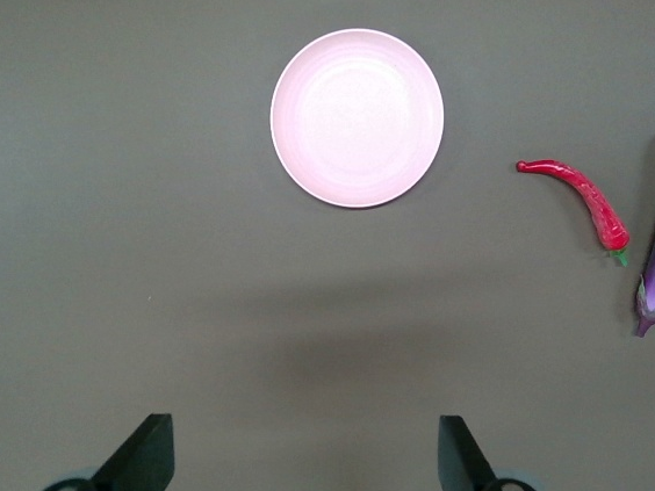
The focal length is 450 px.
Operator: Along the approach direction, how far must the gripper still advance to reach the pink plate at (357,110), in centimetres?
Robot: 37.7
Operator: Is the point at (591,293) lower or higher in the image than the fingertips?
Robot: higher
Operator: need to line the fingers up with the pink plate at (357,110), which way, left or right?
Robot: right
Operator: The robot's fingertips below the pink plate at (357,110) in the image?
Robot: yes
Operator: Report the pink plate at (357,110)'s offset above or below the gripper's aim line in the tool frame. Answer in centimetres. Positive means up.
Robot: 19.8
